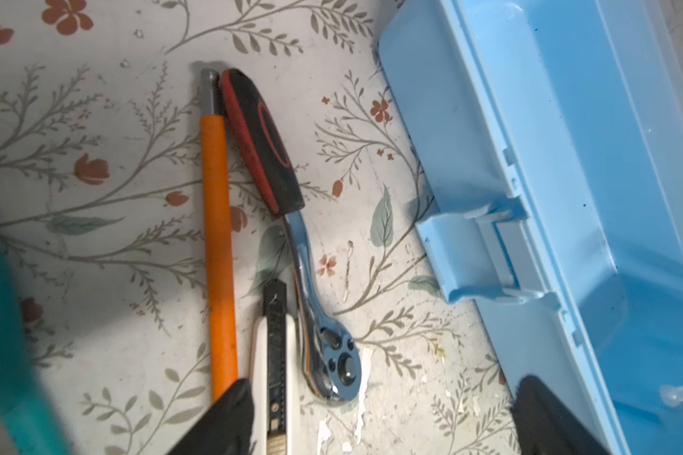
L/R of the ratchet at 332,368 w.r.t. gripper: Left
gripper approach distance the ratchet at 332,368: 5 centimetres
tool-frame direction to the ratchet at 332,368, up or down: Down
